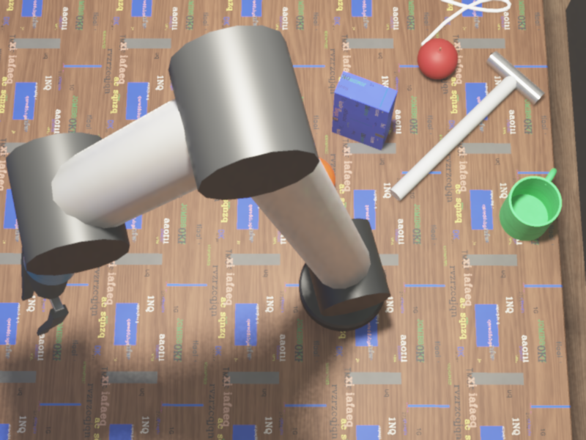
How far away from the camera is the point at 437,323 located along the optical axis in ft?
5.593

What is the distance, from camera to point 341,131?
177.7 centimetres

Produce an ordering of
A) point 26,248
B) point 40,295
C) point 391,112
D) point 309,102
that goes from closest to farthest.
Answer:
point 26,248, point 40,295, point 391,112, point 309,102

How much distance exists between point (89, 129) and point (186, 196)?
20.6 centimetres

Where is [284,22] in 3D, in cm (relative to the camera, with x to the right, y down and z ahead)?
(-1.5, -34.4, 185.7)

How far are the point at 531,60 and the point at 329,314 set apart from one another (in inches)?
23.54

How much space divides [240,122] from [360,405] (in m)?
0.896

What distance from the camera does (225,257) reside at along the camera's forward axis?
1.739 m

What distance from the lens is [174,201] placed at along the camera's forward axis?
1767mm

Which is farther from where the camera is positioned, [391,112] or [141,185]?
[391,112]

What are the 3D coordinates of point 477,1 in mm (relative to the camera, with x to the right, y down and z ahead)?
(321, -380, 1857)

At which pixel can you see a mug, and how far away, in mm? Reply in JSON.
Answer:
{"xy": [530, 207], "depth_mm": 1753}

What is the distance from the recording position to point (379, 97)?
1.632 m

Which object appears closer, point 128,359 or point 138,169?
point 138,169

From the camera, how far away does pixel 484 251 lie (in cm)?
173.7

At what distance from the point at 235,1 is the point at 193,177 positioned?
3.228 feet

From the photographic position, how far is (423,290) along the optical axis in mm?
1720

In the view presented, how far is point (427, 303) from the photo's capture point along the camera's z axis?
5.623ft
